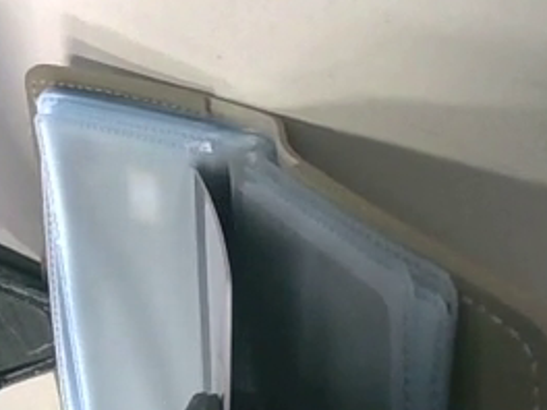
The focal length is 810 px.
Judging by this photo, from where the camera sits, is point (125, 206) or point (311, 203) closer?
point (311, 203)

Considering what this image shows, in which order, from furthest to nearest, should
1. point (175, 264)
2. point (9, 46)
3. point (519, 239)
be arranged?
point (9, 46), point (175, 264), point (519, 239)

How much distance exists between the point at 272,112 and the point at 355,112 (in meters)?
0.023

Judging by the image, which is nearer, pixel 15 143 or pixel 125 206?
pixel 125 206

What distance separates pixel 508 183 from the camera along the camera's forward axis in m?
0.122

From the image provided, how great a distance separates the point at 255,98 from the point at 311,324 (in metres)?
0.048

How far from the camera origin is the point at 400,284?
0.126m

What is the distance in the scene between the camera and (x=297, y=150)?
0.158 meters

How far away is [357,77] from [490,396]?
5.7 centimetres

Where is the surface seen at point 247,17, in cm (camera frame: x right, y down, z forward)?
(-0.5, -3.6, 16.1)

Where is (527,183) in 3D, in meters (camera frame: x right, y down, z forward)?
(0.036, -0.003, 0.120)

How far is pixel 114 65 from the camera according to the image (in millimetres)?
205

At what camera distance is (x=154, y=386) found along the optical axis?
188 millimetres

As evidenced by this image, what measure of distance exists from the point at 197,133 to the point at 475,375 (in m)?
0.076

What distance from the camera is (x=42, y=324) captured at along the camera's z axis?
8.61 inches

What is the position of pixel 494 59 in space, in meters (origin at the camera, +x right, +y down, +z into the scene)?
(0.031, -0.020, 0.120)

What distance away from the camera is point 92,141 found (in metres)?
0.196

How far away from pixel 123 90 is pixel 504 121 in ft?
0.346

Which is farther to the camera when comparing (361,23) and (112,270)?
(112,270)

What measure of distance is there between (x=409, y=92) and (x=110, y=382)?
0.110 meters

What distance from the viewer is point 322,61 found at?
148 mm

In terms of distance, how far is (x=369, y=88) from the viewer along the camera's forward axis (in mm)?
140

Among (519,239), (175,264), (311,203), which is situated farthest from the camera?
(175,264)
